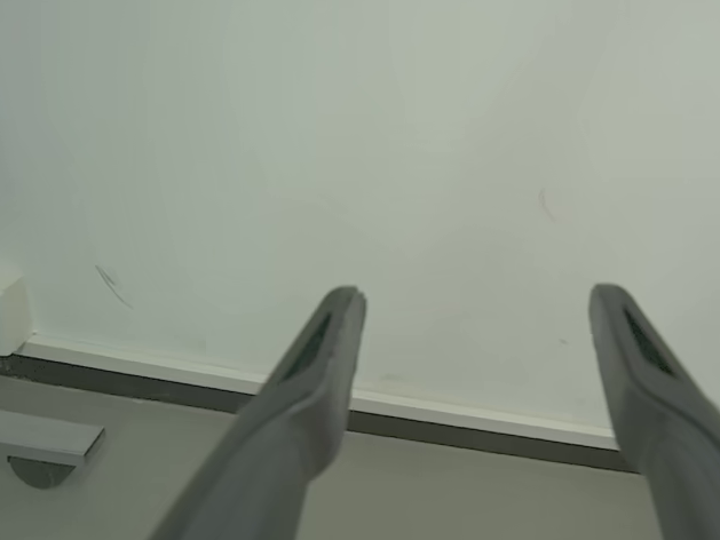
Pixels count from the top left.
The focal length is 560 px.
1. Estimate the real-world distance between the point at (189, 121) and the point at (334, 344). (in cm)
55.8
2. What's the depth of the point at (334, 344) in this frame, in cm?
9.4
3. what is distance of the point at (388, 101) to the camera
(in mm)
552
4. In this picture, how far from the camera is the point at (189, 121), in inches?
23.6
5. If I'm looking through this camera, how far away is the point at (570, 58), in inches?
19.6
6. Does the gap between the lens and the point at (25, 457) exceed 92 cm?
no
